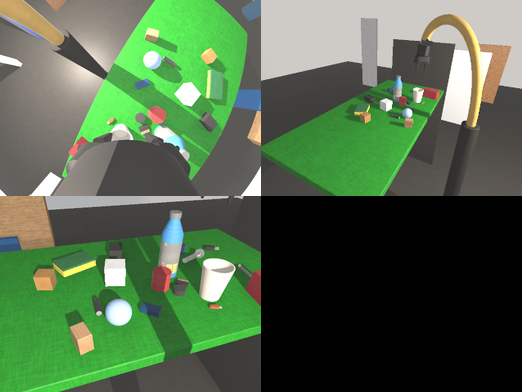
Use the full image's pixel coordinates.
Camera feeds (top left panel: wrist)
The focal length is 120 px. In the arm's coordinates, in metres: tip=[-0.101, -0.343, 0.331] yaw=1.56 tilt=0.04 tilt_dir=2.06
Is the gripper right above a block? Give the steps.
Block: pixel (142, 84)
Where the gripper would land: (126, 109)
Gap right in the picture ≈ 0.049 m
Gap up in the picture ≈ 0.081 m
Picture right, in the arm's axes = (cos(yaw), sin(yaw)) = (cos(1.56), sin(1.56)) = (0.011, 1.000)
Picture up, in the arm's axes = (-sin(yaw), cos(yaw)) = (-1.000, 0.011)
Move = gap right × picture right + gap up × picture up = 0.049 × (0.011, 1.000) + 0.081 × (-1.000, 0.011) = (-0.080, 0.050) m
Goal = tip + move = (-0.101, -0.343) + (-0.080, 0.050) = (-0.181, -0.293) m
Distance to move = √((-0.080)² + 0.050²) = 0.094 m
Lined up (within 0.02 m)? 0.094 ≥ 0.02, so no
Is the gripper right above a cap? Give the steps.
Cap: pixel (140, 117)
Where the gripper would land: (126, 109)
Gap right in the picture ≈ 0.044 m
Gap up in the picture ≈ -0.026 m
Picture right, in the arm's axes = (cos(yaw), sin(yaw)) = (cos(1.56), sin(1.56)) = (0.011, 1.000)
Picture up, in the arm's axes = (-sin(yaw), cos(yaw)) = (-1.000, 0.011)
Move = gap right × picture right + gap up × picture up = 0.044 × (0.011, 1.000) + (-0.026) × (-1.000, 0.011) = (0.026, 0.044) m
Goal = tip + move = (-0.101, -0.343) + (0.026, 0.044) = (-0.075, -0.299) m
Distance to move = √(0.026² + 0.044²) = 0.051 m
Lined up (within 0.02 m)? 0.051 ≥ 0.02, so no
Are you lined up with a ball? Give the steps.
Ball: pixel (152, 60)
Where the gripper would land: (126, 109)
Gap right in the picture ≈ 0.073 m
Gap up in the picture ≈ 0.149 m
Picture right, in the arm's axes = (cos(yaw), sin(yaw)) = (cos(1.56), sin(1.56)) = (0.011, 1.000)
Picture up, in the arm's axes = (-sin(yaw), cos(yaw)) = (-1.000, 0.011)
Move = gap right × picture right + gap up × picture up = 0.073 × (0.011, 1.000) + 0.149 × (-1.000, 0.011) = (-0.148, 0.075) m
Goal = tip + move = (-0.101, -0.343) + (-0.148, 0.075) = (-0.249, -0.268) m
Distance to move = √((-0.148)² + 0.075²) = 0.166 m
Lined up (within 0.02 m)? 0.166 ≥ 0.02, so no
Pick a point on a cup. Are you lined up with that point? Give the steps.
Cup: pixel (121, 133)
Where the gripper would land: (126, 109)
Gap right in the picture ≈ -0.016 m
Gap up in the picture ≈ -0.082 m
Picture right, in the arm's axes = (cos(yaw), sin(yaw)) = (cos(1.56), sin(1.56)) = (0.011, 1.000)
Picture up, in the arm's axes = (-sin(yaw), cos(yaw)) = (-1.000, 0.011)
Move = gap right × picture right + gap up × picture up = -0.016 × (0.011, 1.000) + (-0.082) × (-1.000, 0.011) = (0.082, -0.017) m
Goal = tip + move = (-0.101, -0.343) + (0.082, -0.017) = (-0.019, -0.360) m
Distance to move = √(0.082² + (-0.017)²) = 0.084 m
Lined up (within 0.02 m)? 0.084 ≥ 0.02, so no
